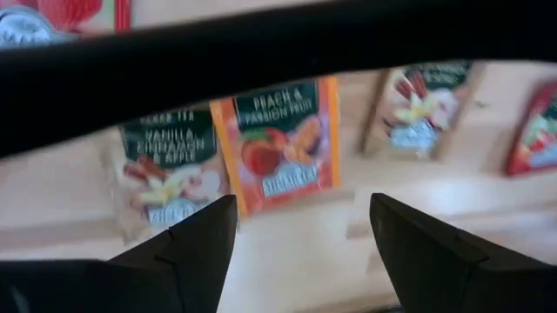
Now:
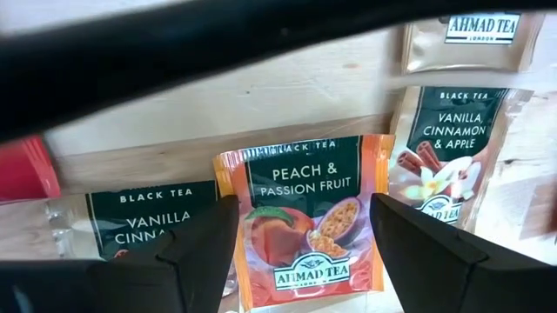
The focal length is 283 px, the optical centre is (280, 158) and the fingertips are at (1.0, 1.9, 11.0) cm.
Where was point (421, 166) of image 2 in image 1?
[411, 91]
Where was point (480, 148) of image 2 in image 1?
[460, 87]
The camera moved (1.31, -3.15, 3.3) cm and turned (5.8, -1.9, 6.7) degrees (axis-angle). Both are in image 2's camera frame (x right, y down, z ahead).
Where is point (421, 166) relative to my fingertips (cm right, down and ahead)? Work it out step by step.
Match in image 1: (411, 91)
Lens distortion: small
Without the rotation = (411, 91) rotated by (-5.8, 1.9, -6.7) degrees = (413, 105)
Disparity in y = 105 - 166 = -61 px
Pixels from centre = 105 - 158 = -53 px
Depth = (focal length * move down - pixels from centre * move ahead) / disparity = (283 * (-3.15) - (-53) * 3.3) / (-61) = (-891.45 - (-174.9)) / (-61) = -716.55 / (-61) = 11.7 cm
Right of the camera = (x - centre x) * depth / focal length = (421 - 280) * 11.7 / 283 = 5.8 cm
Down from the camera = (y - centre y) * depth / focal length = (166 - 158) * 11.7 / 283 = 0.3 cm
From the fingertips = (right, down, depth) - fingertips = (5.8, 0.3, 11.7) - (1.0, 1.9, 11.0) = (4.8, -1.6, 0.7) cm
Would the fingertips close on that exact spot? maybe
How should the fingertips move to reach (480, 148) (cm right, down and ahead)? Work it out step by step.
Match in image 1: (460, 87)
Lens distortion: small
Without the rotation = (460, 87) rotated by (-5.8, 1.9, -6.7) degrees = (461, 95)
Disparity in y = 95 - 148 = -53 px
Pixels from centre = 95 - 158 = -63 px
Depth = (focal length * move down - pixels from centre * move ahead) / disparity = (283 * (-3.15) - (-63) * 3.3) / (-53) = (-891.45 - (-207.9)) / (-53) = -683.55 / (-53) = 12.9 cm
Right of the camera ~ 9.3 cm
Down from the camera ~ -0.5 cm
From the fingertips = (right, down, depth) - fingertips = (9.3, -0.5, 12.9) - (1.0, 1.9, 11.0) = (8.3, -2.4, 1.9) cm
Would the fingertips close on that exact spot? no
